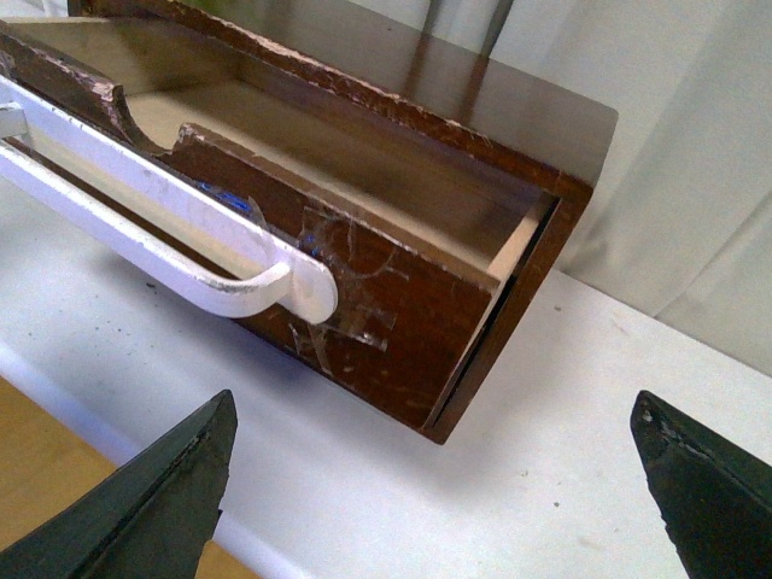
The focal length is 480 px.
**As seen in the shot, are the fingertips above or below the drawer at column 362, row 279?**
Below.

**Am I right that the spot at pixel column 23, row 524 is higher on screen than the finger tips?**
No.

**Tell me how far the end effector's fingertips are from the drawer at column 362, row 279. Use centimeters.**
9 centimeters.

